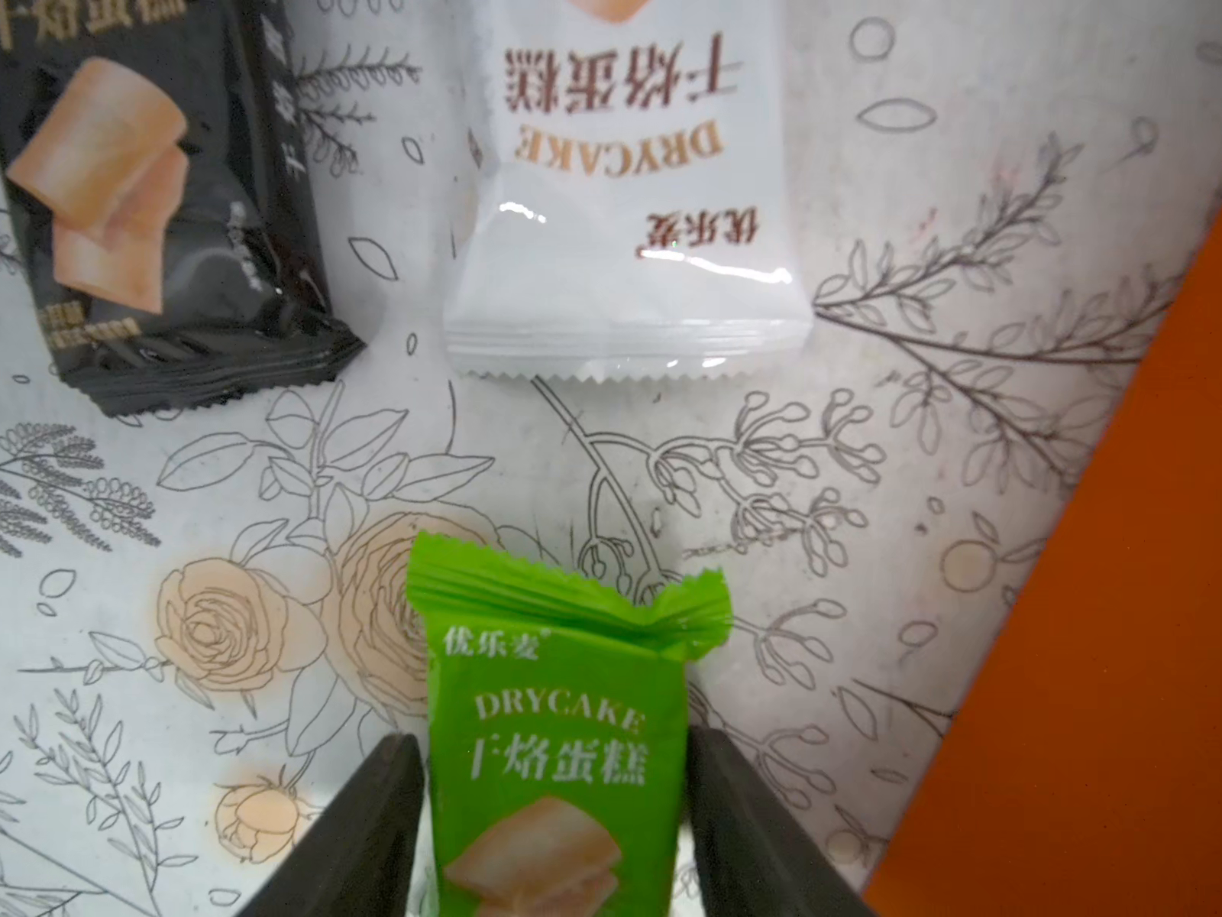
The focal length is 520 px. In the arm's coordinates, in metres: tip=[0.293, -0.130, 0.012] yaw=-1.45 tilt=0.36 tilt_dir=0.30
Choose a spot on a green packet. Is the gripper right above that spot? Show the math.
Green packet: pixel (560, 683)
Spot straight below the gripper: (544, 753)
Offset right in the picture ≈ 0.003 m
Offset up in the picture ≈ 0.019 m
Picture right, in the arm's axes = (cos(yaw), sin(yaw)) = (cos(-1.45), sin(-1.45)) = (0.121, -0.993)
Picture up, in the arm's axes = (-sin(yaw), cos(yaw)) = (0.993, 0.121)
Move = offset right · picture right + offset up · picture up = 0.003 · (0.121, -0.993) + 0.019 · (0.993, 0.121) = (0.019, -0.001) m
New position = tip + move = (0.293, -0.130) + (0.019, -0.001) = (0.312, -0.131) m
Length of the move = √(0.019² + (-0.001)²) = 0.019 m
Lined up (within 0.02 m)? 0.019 < 0.02, so yes
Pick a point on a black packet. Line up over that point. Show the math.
Black packet: pixel (160, 198)
Spot straight below the gripper: (544, 753)
Offset right in the picture ≈ -0.056 m
Offset up in the picture ≈ 0.088 m
Picture right, in the arm's axes = (cos(yaw), sin(yaw)) = (cos(-1.45), sin(-1.45)) = (0.121, -0.993)
Picture up, in the arm's axes = (-sin(yaw), cos(yaw)) = (0.993, 0.121)
Move = offset right · picture right + offset up · picture up = -0.056 · (0.121, -0.993) + 0.088 · (0.993, 0.121) = (0.081, 0.066) m
New position = tip + move = (0.293, -0.130) + (0.081, 0.066) = (0.374, -0.064) m
Length of the move = √(0.081² + 0.066²) = 0.104 m
Lined up to begin with (within 0.02 m)? 0.104 ≥ 0.02, so no
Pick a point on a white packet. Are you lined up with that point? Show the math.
White packet: pixel (619, 198)
Spot straight below the gripper: (544, 753)
Offset right in the picture ≈ 0.011 m
Offset up in the picture ≈ 0.086 m
Picture right, in the arm's axes = (cos(yaw), sin(yaw)) = (cos(-1.45), sin(-1.45)) = (0.121, -0.993)
Picture up, in the arm's axes = (-sin(yaw), cos(yaw)) = (0.993, 0.121)
Move = offset right · picture right + offset up · picture up = 0.011 · (0.121, -0.993) + 0.086 · (0.993, 0.121) = (0.087, -0.001) m
New position = tip + move = (0.293, -0.130) + (0.087, -0.001) = (0.380, -0.131) m
Length of the move = √(0.087² + (-0.001)²) = 0.087 m
Lined up (within 0.02 m)? 0.087 ≥ 0.02, so no
